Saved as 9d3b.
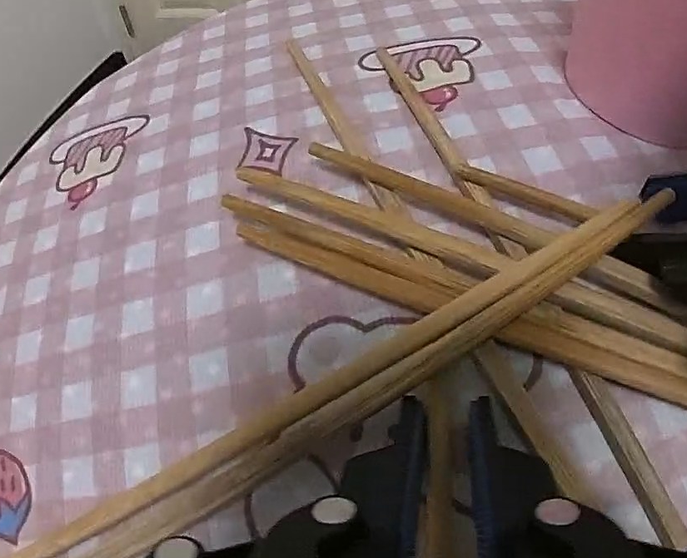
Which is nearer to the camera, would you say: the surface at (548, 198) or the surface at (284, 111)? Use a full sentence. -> Between the surface at (548, 198) and the surface at (284, 111), the one closer to the camera is the surface at (548, 198).
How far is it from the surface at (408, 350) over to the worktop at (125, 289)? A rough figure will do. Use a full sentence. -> Taking depth into account, the surface at (408, 350) and the worktop at (125, 289) are 4 inches apart.
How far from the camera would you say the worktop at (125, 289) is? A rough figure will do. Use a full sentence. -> By my estimate, the worktop at (125, 289) is 6 inches from the camera.
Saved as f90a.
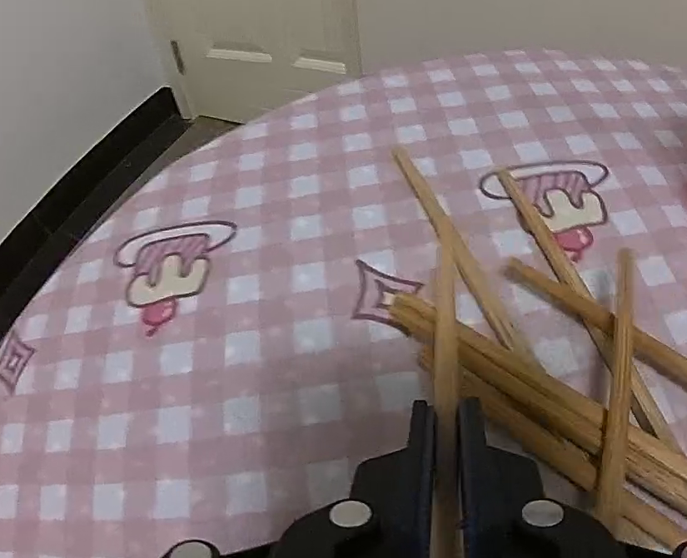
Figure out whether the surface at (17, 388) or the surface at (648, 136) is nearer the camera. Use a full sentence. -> Depth-wise, of the surface at (648, 136) and the surface at (17, 388), the nearer is the surface at (17, 388).
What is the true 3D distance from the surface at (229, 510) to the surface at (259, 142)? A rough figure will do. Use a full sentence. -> The estimated distance from the surface at (259, 142) to the surface at (229, 510) is 6 inches.
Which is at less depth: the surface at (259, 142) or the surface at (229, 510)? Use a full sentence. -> Between the surface at (259, 142) and the surface at (229, 510), the one that comes first in depth is the surface at (229, 510).
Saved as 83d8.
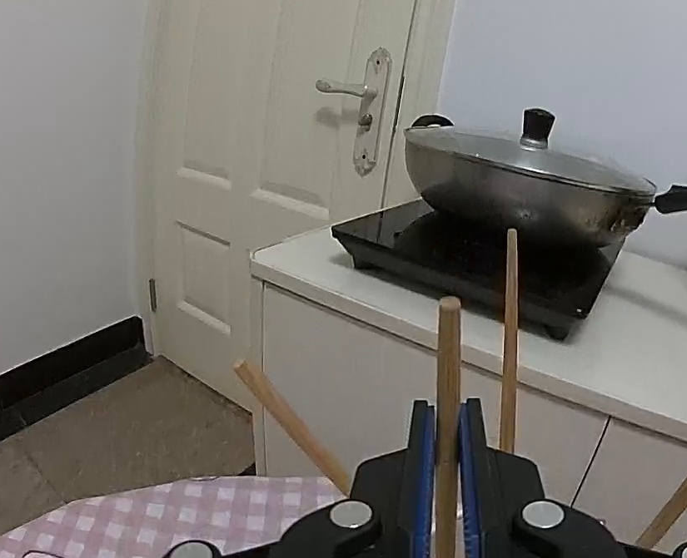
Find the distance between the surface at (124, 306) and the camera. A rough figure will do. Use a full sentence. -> The surface at (124, 306) lies at roughly 65 inches from the camera.
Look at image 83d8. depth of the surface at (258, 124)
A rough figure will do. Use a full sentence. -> Measured from the camera, the surface at (258, 124) is 46 inches away.
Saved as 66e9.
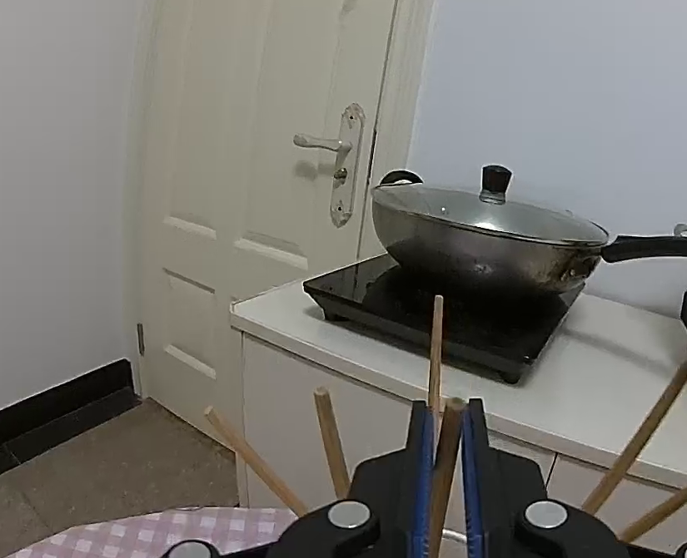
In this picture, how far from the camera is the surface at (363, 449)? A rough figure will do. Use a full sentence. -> In this image, the depth of the surface at (363, 449) is roughly 21 inches.
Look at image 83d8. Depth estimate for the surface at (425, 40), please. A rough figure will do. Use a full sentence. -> Relative to the camera, the surface at (425, 40) sits at a depth of 34 inches.
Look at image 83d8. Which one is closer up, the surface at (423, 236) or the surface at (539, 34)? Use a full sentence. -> Measured from the camera, the closer of the surface at (423, 236) and the surface at (539, 34) is the surface at (423, 236).
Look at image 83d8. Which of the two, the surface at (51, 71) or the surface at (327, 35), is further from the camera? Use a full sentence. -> Of the surface at (51, 71) and the surface at (327, 35), the one farther from the camera is the surface at (51, 71).
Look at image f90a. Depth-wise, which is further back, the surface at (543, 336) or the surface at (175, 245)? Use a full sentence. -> Of the two, the surface at (543, 336) and the surface at (175, 245), the farther is the surface at (175, 245).
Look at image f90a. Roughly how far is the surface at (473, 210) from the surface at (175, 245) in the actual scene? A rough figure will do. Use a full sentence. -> The Euclidean distance from the surface at (473, 210) to the surface at (175, 245) measures 5 inches.
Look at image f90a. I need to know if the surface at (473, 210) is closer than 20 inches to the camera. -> Yes.
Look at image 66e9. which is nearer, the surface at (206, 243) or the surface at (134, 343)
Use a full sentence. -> Weighing the surface at (206, 243) against the surface at (134, 343) for camera distance, the nearer is the surface at (206, 243).
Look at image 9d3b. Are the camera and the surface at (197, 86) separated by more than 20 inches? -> No.
